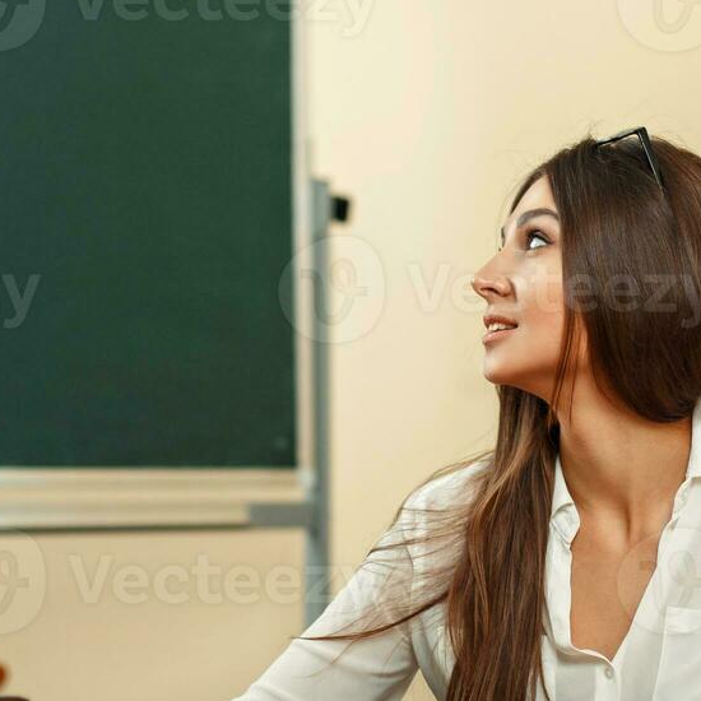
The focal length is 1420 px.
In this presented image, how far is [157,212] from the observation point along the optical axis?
2.01 m

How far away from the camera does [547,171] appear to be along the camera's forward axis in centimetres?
161

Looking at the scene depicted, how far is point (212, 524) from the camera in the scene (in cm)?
200

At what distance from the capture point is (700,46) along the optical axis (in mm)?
2424

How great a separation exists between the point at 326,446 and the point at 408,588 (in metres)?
0.55

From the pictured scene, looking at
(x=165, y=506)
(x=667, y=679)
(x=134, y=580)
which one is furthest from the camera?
(x=134, y=580)

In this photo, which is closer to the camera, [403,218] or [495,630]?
[495,630]

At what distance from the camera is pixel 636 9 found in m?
2.45

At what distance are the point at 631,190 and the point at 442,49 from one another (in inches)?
39.9

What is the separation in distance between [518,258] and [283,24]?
73 cm

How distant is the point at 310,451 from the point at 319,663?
58 cm

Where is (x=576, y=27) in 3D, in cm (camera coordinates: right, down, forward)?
(40, -57, 247)

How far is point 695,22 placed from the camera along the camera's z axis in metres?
2.42

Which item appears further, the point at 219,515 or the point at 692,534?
the point at 219,515

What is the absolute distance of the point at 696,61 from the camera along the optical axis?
2.43m

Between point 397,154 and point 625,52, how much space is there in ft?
1.44

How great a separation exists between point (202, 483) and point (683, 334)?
0.79 meters

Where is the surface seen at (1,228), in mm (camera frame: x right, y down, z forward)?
(-463, -162, 1920)

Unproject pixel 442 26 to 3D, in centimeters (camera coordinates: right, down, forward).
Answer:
(16, -57, 249)

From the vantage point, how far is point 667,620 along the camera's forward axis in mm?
1434

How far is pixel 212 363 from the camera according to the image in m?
2.04

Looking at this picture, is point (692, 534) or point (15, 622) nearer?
point (692, 534)

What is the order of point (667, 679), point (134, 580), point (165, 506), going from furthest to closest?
1. point (134, 580)
2. point (165, 506)
3. point (667, 679)
